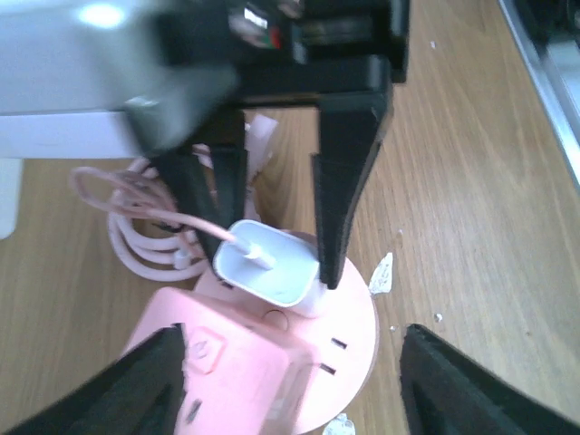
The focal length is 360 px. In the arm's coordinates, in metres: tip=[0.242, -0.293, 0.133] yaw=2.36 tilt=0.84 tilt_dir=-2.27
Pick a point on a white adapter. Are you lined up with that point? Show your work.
White adapter: at (291, 285)
Where the gripper would land if it went straight down: (300, 353)
Error right in the image ≈ -0.003 m
Error up in the image ≈ 0.025 m
Image right, in the arm's axes = (cos(yaw), sin(yaw)) = (cos(2.36), sin(2.36)) = (-0.710, 0.704)
Image up, in the arm's axes = (-sin(yaw), cos(yaw)) = (-0.704, -0.710)
Move = error right * image right + error up * image up = -0.003 * (-0.710, 0.704) + 0.025 * (-0.704, -0.710) = (-0.015, -0.020) m
Target = tip + move = (0.242, -0.293) + (-0.015, -0.020) = (0.227, -0.313) m
Distance to move = sqrt((-0.015)^2 + (-0.020)^2) = 0.025 m
Lined up (within 0.02 m)? 0.025 >= 0.02, so no
